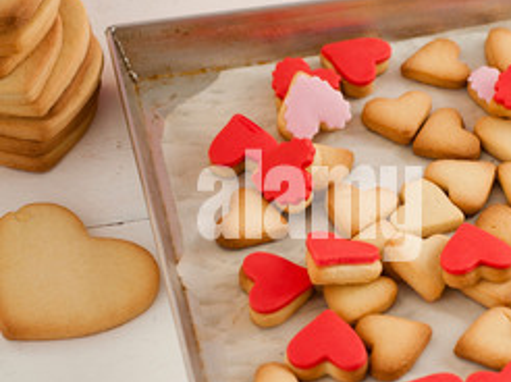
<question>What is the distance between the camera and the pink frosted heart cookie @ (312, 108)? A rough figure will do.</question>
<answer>1034 mm</answer>
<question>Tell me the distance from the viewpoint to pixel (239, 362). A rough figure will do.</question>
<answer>935 mm</answer>
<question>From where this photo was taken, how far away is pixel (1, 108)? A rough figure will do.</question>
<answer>994 mm</answer>
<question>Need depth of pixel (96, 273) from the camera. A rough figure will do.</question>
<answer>977 mm</answer>
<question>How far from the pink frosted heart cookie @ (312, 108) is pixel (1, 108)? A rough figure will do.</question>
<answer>180 mm</answer>
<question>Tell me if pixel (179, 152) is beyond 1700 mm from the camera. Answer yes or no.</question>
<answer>no</answer>
